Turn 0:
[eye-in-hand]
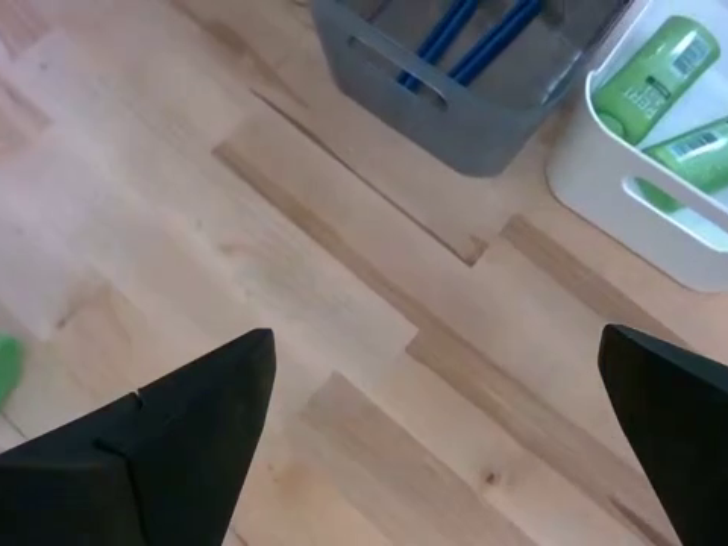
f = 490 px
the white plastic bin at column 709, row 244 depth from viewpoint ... 214 millimeters.
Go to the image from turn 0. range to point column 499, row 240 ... 269 millimeters.
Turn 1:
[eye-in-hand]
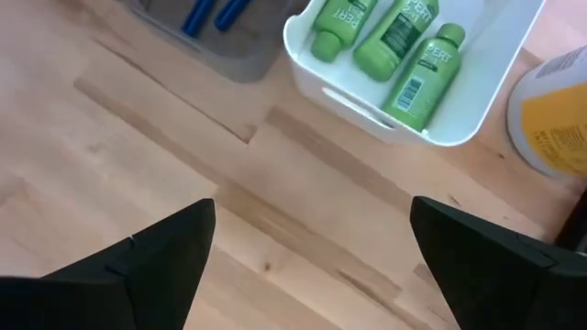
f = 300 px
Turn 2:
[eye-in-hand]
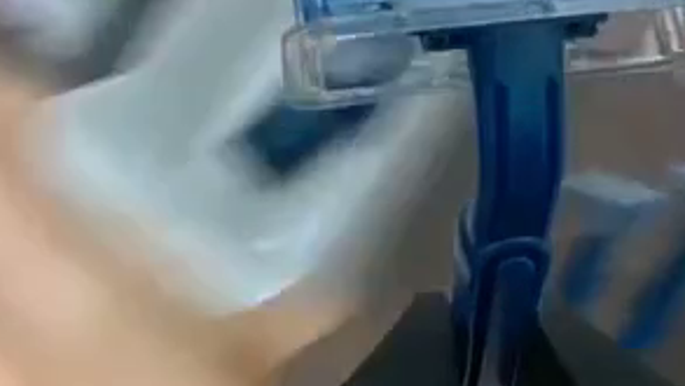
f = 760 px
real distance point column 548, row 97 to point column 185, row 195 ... 318 millimeters.
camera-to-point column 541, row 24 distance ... 77 millimeters.
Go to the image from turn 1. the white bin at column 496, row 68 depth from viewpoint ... 203 millimeters.
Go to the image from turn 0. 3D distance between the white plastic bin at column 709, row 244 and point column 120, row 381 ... 292 millimeters.
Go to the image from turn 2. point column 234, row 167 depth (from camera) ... 371 millimeters.
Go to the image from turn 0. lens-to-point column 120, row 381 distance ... 258 millimeters.
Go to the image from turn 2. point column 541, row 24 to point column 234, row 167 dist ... 302 millimeters.
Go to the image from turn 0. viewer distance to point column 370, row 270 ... 268 millimeters.
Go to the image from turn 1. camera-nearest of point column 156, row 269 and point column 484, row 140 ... Point column 156, row 269.
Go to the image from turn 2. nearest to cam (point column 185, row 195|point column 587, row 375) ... Point column 587, row 375.
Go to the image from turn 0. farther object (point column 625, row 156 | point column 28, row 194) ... Point column 28, row 194.
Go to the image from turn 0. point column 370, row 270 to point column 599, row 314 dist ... 126 millimeters.
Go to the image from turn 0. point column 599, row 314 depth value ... 257 millimeters.
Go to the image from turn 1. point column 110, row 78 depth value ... 259 millimeters.
